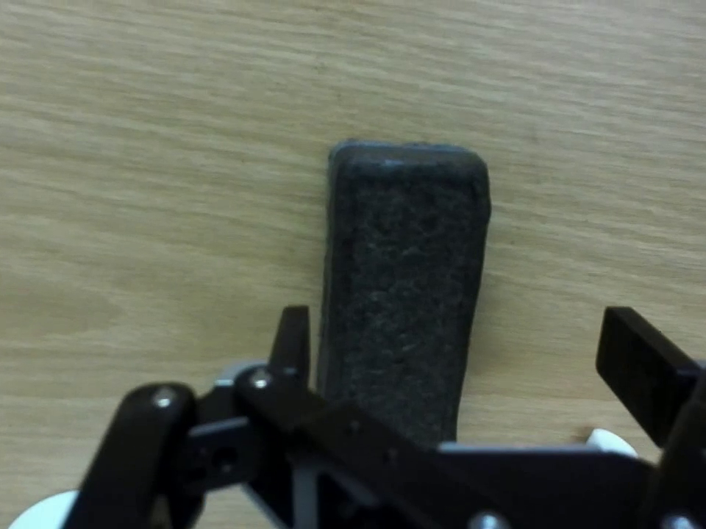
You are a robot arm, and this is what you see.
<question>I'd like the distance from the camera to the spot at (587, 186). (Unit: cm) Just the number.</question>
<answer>19.0</answer>
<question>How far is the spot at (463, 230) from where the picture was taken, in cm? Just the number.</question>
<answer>17.0</answer>
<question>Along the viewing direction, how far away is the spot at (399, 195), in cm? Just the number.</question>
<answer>16.4</answer>
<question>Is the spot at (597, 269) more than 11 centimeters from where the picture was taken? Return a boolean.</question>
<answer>True</answer>
